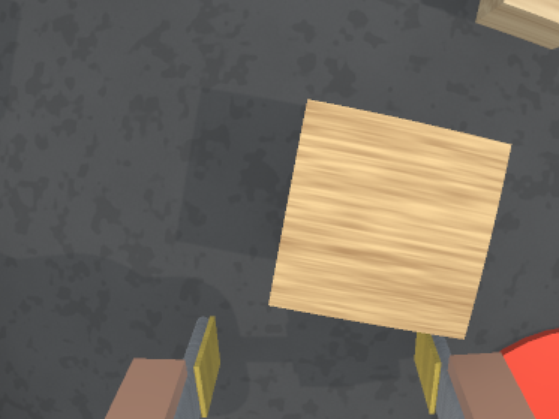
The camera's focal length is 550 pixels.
Question: Which of the spot at pixel x=99, y=319 or the block at x=387, y=220 is the shorter distance from the camera? Format: JSON
Answer: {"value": "block at x=387, y=220"}

Question: If I'm looking through this camera, how far away is the spot at pixel x=44, y=3? Give it in cm. Format: JSON
Answer: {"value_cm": 16.5}

Question: Looking at this photo, what's the depth of the spot at pixel x=185, y=104? Give it in cm. Format: JSON
Answer: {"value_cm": 16.6}

Question: What's the z-distance of the spot at pixel x=87, y=80 from the camera? Give it in cm. Format: JSON
Answer: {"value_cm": 16.7}

Question: 8cm — is the spot at pixel x=149, y=229 closer than that to the camera? Format: JSON
Answer: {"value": false}

Question: Camera-to-spot at pixel x=131, y=5 range? Give it in cm. Format: JSON
Answer: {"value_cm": 16.3}

Question: Let me know the depth of the spot at pixel x=69, y=157. Give it in cm. Format: JSON
Answer: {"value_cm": 17.1}

